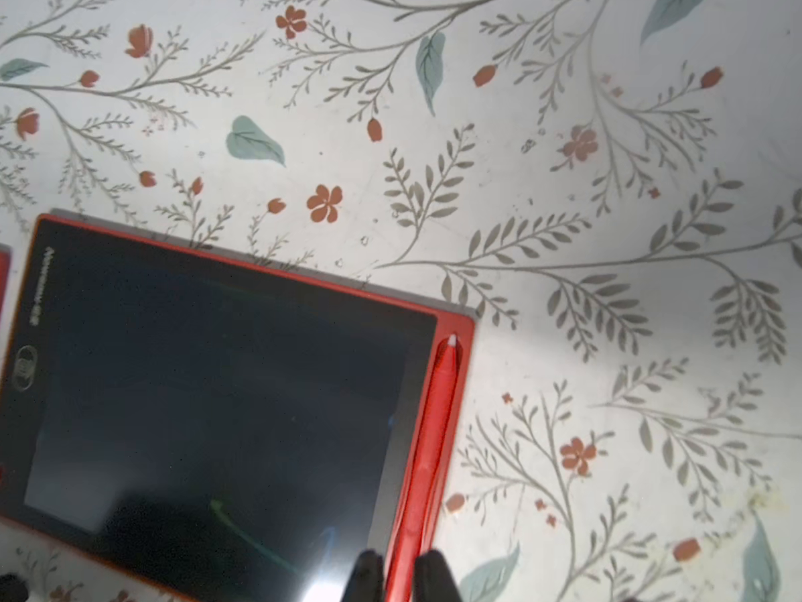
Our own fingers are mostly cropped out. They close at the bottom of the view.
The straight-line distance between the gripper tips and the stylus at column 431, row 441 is 0.085 metres.
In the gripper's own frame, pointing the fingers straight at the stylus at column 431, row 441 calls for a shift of 0.009 metres right and 0.033 metres down.
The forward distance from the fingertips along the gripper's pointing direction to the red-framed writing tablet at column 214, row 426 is 0.098 metres.
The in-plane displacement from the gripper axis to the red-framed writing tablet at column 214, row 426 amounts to 0.087 metres left and 0.042 metres down.
